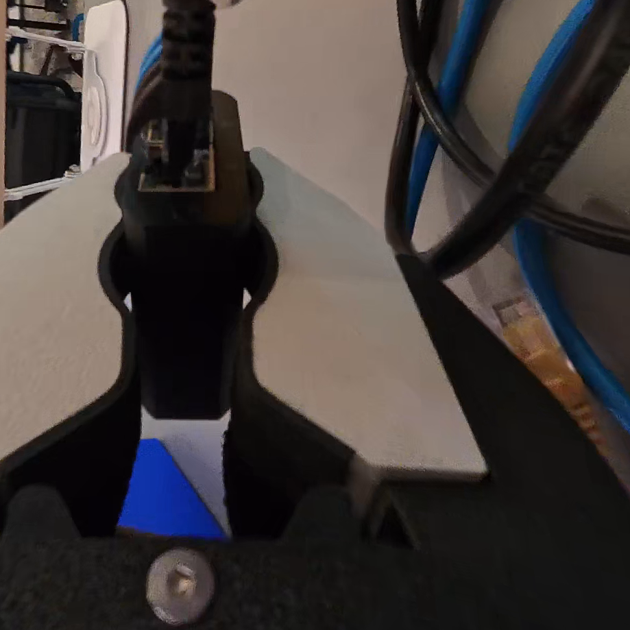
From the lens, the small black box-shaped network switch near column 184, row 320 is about ninety-nine millimetres away.
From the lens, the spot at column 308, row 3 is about two hundred twenty-six millimetres away.
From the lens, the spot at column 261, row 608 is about fifty-four millimetres away.
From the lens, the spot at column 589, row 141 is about one hundred fifty millimetres away.
